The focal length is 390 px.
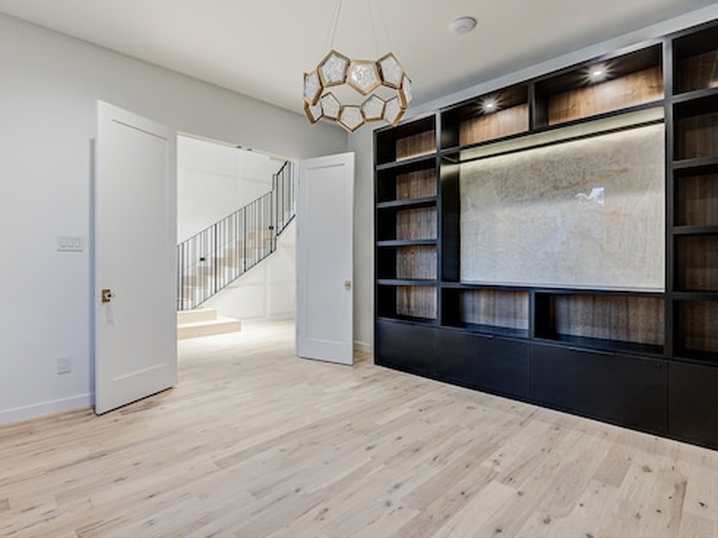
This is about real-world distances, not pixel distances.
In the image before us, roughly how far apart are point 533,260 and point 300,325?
2.82 meters

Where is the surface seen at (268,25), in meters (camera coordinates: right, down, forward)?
(-0.72, -1.94, 3.03)

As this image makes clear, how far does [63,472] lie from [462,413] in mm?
2717

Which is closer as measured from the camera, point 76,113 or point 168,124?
point 76,113

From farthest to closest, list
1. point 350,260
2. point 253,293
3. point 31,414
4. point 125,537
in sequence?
point 253,293
point 350,260
point 31,414
point 125,537

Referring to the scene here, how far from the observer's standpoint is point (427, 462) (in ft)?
7.95

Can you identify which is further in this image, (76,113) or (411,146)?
(411,146)

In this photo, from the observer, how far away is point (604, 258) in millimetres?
3264

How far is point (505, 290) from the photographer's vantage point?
3.64 meters

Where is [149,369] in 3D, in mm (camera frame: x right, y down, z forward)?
(-1903, 906, 3524)

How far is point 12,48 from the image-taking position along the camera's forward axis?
2.89 m

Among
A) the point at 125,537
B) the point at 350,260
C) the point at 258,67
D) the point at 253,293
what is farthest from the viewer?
the point at 253,293

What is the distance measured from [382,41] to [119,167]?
8.11 ft

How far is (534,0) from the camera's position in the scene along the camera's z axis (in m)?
2.77

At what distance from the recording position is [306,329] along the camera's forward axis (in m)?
4.95

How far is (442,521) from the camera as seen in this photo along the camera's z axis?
74.4 inches

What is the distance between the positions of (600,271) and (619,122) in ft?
3.94

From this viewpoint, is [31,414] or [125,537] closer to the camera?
[125,537]

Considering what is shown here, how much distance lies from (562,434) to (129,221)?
380 cm

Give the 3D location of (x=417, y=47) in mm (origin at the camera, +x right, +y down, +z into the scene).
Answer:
(512, -1955, 3394)

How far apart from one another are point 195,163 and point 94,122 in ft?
17.1

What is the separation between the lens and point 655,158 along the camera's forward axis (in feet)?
9.96

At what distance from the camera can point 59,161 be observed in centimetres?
311
